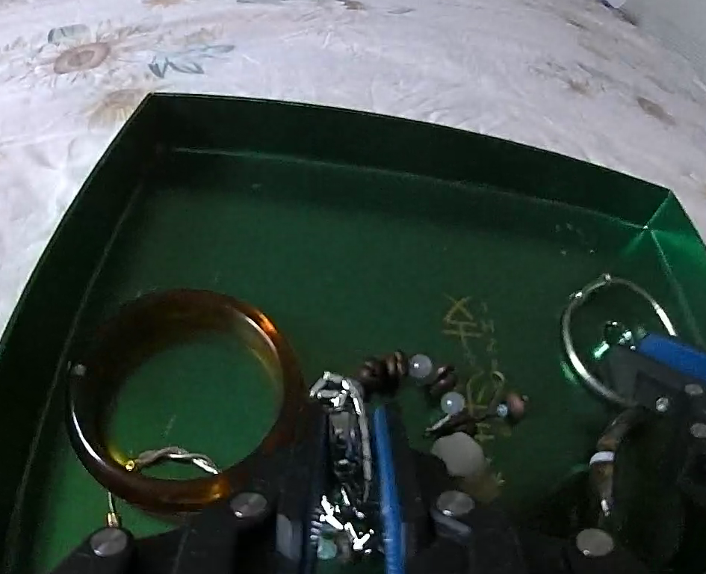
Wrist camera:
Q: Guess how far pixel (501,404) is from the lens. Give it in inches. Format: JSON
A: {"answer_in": 6.0}
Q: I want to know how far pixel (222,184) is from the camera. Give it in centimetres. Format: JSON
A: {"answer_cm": 20.5}
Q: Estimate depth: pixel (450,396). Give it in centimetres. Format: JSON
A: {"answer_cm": 14.4}
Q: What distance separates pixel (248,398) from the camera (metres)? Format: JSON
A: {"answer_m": 0.141}
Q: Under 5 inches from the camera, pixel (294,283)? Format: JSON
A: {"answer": false}
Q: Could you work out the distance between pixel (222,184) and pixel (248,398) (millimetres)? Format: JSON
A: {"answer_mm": 109}
